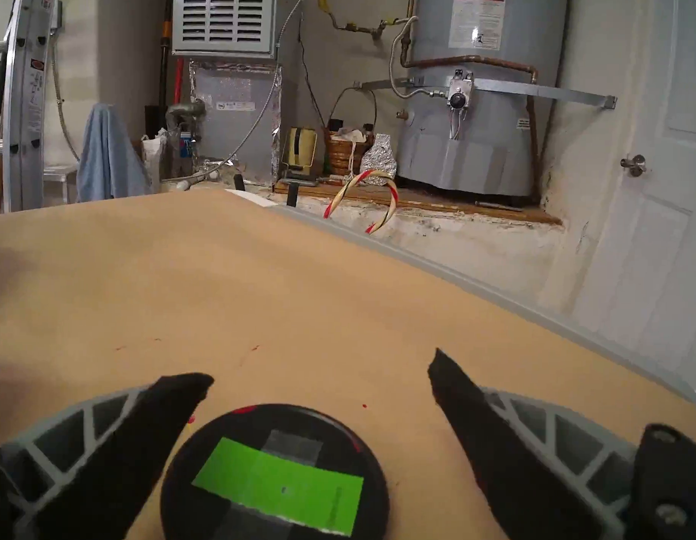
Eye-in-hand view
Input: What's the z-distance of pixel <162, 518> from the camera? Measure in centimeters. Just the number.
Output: 9.4
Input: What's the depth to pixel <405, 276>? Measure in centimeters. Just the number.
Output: 28.8
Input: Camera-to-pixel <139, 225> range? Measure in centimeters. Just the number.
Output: 32.6
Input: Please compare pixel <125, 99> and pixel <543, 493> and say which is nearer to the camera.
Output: pixel <543, 493>
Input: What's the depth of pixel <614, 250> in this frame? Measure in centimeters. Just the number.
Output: 118.7
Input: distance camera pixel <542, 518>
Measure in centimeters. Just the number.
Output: 6.3
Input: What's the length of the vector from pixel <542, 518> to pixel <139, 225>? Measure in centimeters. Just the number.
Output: 36.3
